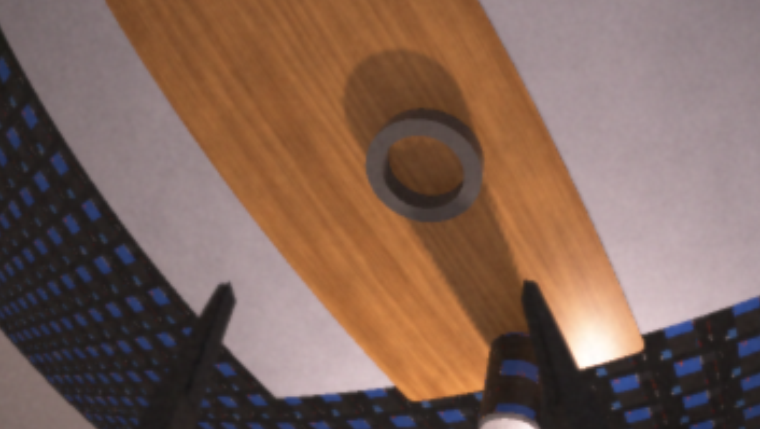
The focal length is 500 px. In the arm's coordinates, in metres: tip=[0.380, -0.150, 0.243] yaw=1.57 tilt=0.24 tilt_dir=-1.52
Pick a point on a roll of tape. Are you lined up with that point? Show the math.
Roll of tape: pixel (407, 197)
Where the gripper would land: (484, 23)
Offset right in the picture: about -0.064 m
Offset up in the picture: about -0.168 m
Picture right, in the arm's axes = (cos(yaw), sin(yaw)) = (cos(1.57), sin(1.57)) = (0.001, 1.000)
Picture up, in the arm's axes = (-sin(yaw), cos(yaw)) = (-1.000, 0.001)
Move = offset right * picture right + offset up * picture up = -0.064 * (0.001, 1.000) + (-0.168) * (-1.000, 0.001) = (0.168, -0.064) m
Goal = tip + move = (0.380, -0.150) + (0.168, -0.064) = (0.548, -0.214) m
Distance to move = sqrt(0.168^2 + (-0.064)^2) = 0.180 m
Lined up (within 0.02 m)? 0.180 >= 0.02, so no
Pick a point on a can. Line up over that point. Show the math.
Can: pixel (511, 391)
Where the gripper would land: (484, 23)
Offset right in the picture: about 0.060 m
Offset up in the picture: about -0.348 m
Picture right, in the arm's axes = (cos(yaw), sin(yaw)) = (cos(1.57), sin(1.57)) = (0.001, 1.000)
Picture up, in the arm's axes = (-sin(yaw), cos(yaw)) = (-1.000, 0.001)
Move = offset right * picture right + offset up * picture up = 0.060 * (0.001, 1.000) + (-0.348) * (-1.000, 0.001) = (0.348, 0.060) m
Goal = tip + move = (0.380, -0.150) + (0.348, 0.060) = (0.728, -0.090) m
Distance to move = sqrt(0.348^2 + 0.060^2) = 0.353 m
Lined up before the move (within 0.02 m)? 0.353 >= 0.02, so no
